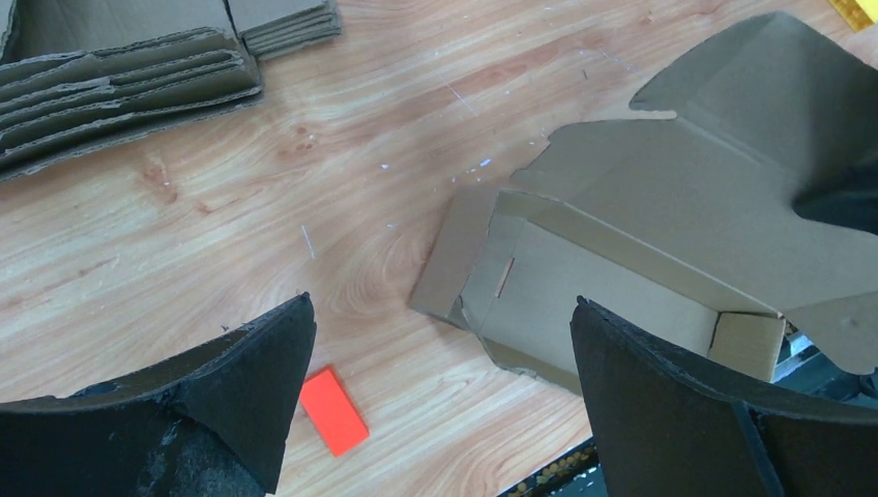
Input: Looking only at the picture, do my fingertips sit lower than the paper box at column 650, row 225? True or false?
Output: True.
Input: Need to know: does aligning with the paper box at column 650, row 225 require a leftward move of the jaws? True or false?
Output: False.
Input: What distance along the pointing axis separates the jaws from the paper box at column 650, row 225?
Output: Approx. 84mm.
